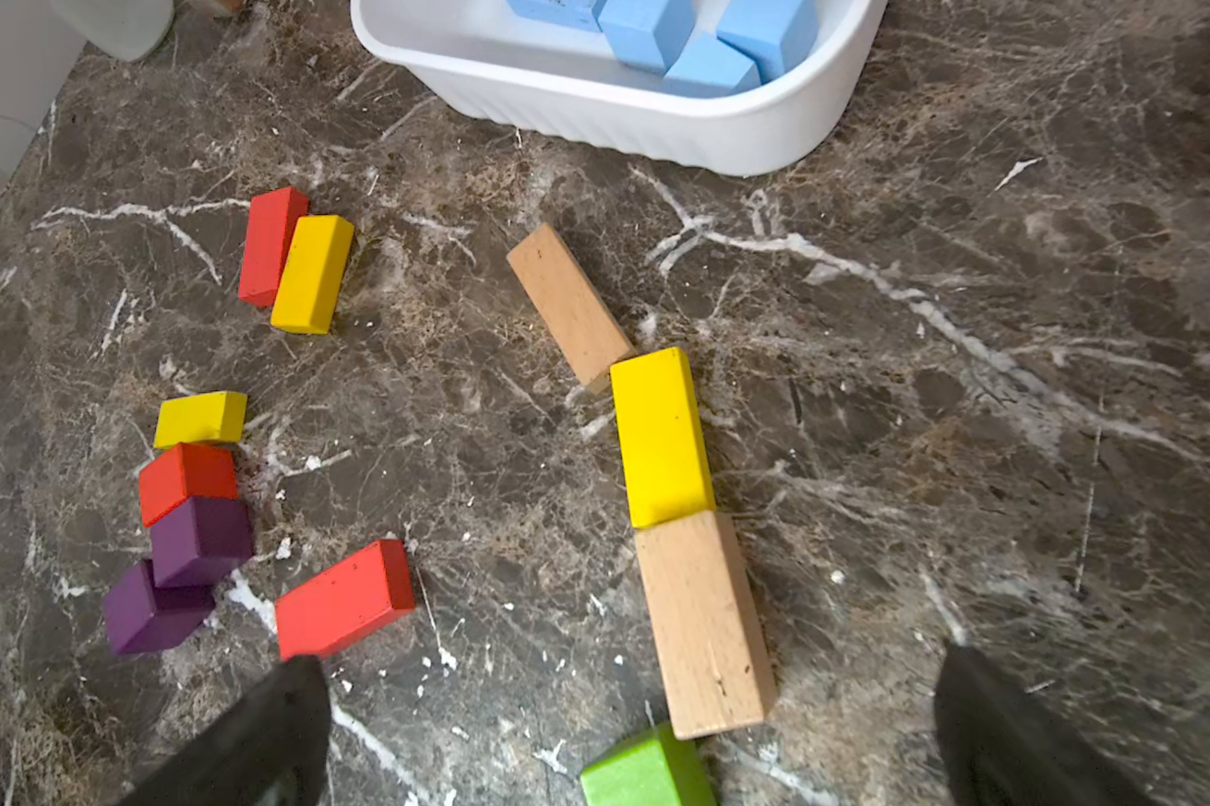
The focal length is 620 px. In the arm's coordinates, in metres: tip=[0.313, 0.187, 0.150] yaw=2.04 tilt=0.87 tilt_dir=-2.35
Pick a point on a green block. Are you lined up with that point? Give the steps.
Green block: at (648, 794)
Going straight down, the gripper lands at: (762, 629)
Error right in the image ≈ -0.036 m
Error up in the image ≈ -0.044 m
Image right, in the arm's axes = (cos(yaw), sin(yaw)) = (cos(2.04), sin(2.04)) = (-0.452, 0.892)
Image up, in the arm's axes = (-sin(yaw), cos(yaw)) = (-0.892, -0.452)
Move = error right · image right + error up · image up = -0.036 · (-0.452, 0.892) + (-0.044) · (-0.892, -0.452) = (0.056, -0.012) m
Target = tip + move = (0.313, 0.187) + (0.056, -0.012) = (0.369, 0.175) m
Length of the move = √(0.056² + (-0.012)²) = 0.057 m
Lined up (within 0.02 m)? 0.057 ≥ 0.02, so no
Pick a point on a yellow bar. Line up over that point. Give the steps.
Yellow bar: at (304, 310)
Going straight down, the gripper lands at: (762, 629)
Error right in the image ≈ -0.228 m
Error up in the image ≈ 0.134 m
Image right, in the arm's axes = (cos(yaw), sin(yaw)) = (cos(2.04), sin(2.04)) = (-0.452, 0.892)
Image up, in the arm's axes = (-sin(yaw), cos(yaw)) = (-0.892, -0.452)
Move = error right · image right + error up · image up = -0.228 · (-0.452, 0.892) + 0.134 · (-0.892, -0.452) = (-0.016, -0.264) m
Target = tip + move = (0.313, 0.187) + (-0.016, -0.264) = (0.297, -0.077) m
Length of the move = √((-0.016)² + (-0.264)²) = 0.264 m
Lined up to begin with (within 0.02 m)? 0.264 ≥ 0.02, so no
